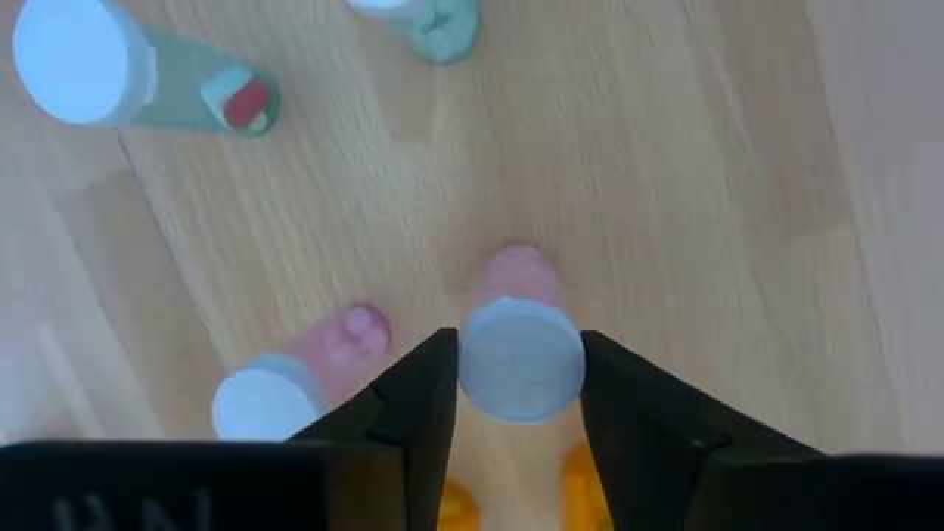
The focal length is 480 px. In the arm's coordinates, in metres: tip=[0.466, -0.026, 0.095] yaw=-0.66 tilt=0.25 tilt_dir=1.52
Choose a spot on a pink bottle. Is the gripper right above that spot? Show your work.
Pink bottle: pixel (515, 359)
Spot straight below the gripper: (520, 352)
Offset right in the image ≈ 0.000 m
Offset up in the image ≈ 0.003 m
Image right, in the arm's axes = (cos(yaw), sin(yaw)) = (cos(-0.66), sin(-0.66)) = (0.790, -0.613)
Image up, in the arm's axes = (-sin(yaw), cos(yaw)) = (0.613, 0.790)
Move = offset right × image right + offset up × image up = 0.000 × (0.790, -0.613) + 0.003 × (0.613, 0.790) = (0.002, 0.002) m
New position = tip + move = (0.466, -0.026) + (0.002, 0.002) = (0.468, -0.024) m
Distance to move = √(0.002² + 0.002²) = 0.003 m
Lined up (within 0.02 m)? 0.003 < 0.02, so yes
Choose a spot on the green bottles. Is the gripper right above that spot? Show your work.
Green bottles: pixel (140, 81)
Spot straight below the gripper: (520, 352)
Offset right in the image ≈ -0.084 m
Offset up in the image ≈ 0.061 m
Image right, in the arm's axes = (cos(yaw), sin(yaw)) = (cos(-0.66), sin(-0.66)) = (0.790, -0.613)
Image up, in the arm's axes = (-sin(yaw), cos(yaw)) = (0.613, 0.790)
Move = offset right × image right + offset up × image up = -0.084 × (0.790, -0.613) + 0.061 × (0.613, 0.790) = (-0.029, 0.100) m
New position = tip + move = (0.466, -0.026) + (-0.029, 0.100) = (0.437, 0.074) m
Distance to move = √((-0.029)² + 0.100²) = 0.104 m
Lined up (within 0.02 m)? 0.104 ≥ 0.02, so no
